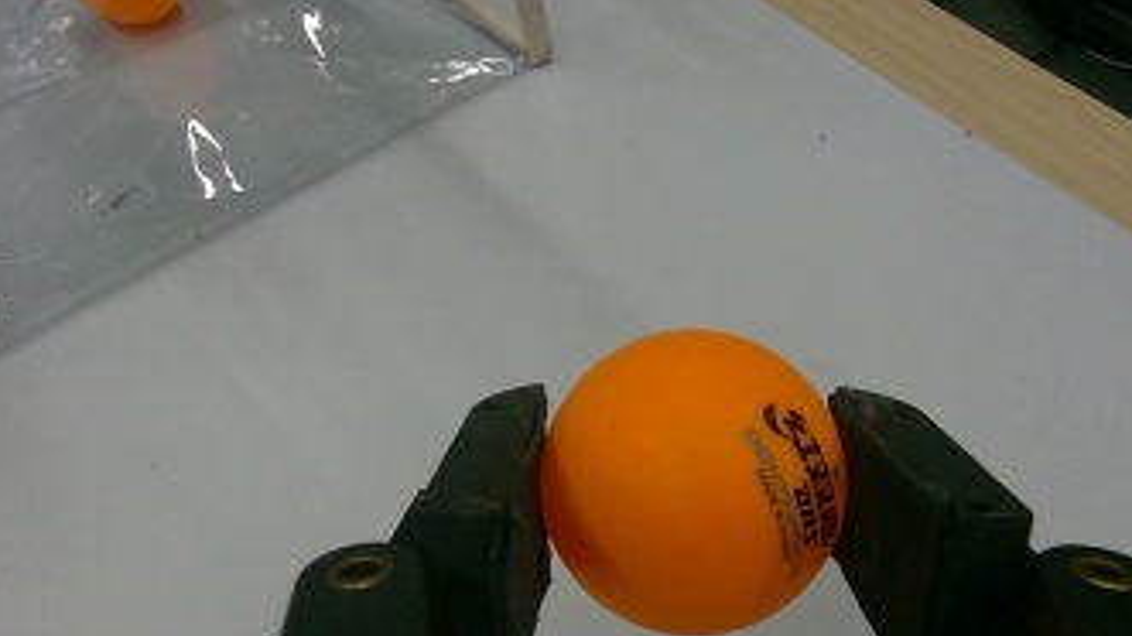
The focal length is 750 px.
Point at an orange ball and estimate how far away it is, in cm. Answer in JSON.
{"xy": [692, 477], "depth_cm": 7.8}
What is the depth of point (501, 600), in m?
0.07
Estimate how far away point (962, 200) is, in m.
0.27
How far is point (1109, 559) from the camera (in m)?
0.07
